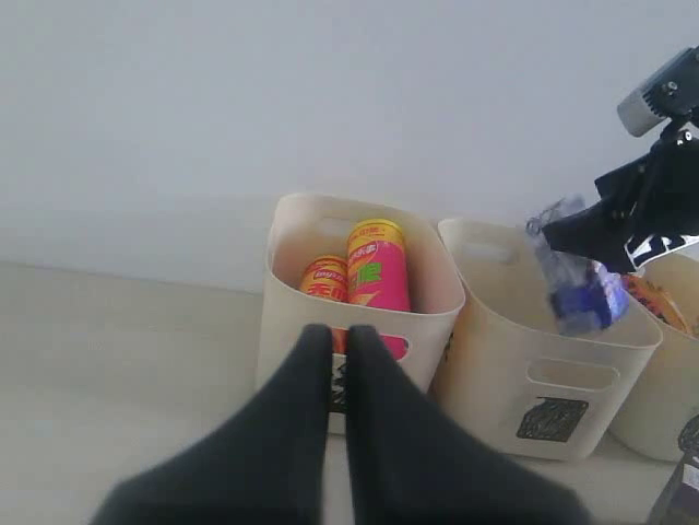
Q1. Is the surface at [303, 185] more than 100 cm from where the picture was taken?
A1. nope

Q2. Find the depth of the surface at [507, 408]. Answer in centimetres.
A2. 46.9 cm

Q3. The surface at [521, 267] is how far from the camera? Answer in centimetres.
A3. 66.4 cm

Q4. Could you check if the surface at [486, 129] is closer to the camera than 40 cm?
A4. nope

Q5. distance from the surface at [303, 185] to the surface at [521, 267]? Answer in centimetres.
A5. 28.6 cm

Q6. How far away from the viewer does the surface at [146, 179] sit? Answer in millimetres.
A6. 619 mm

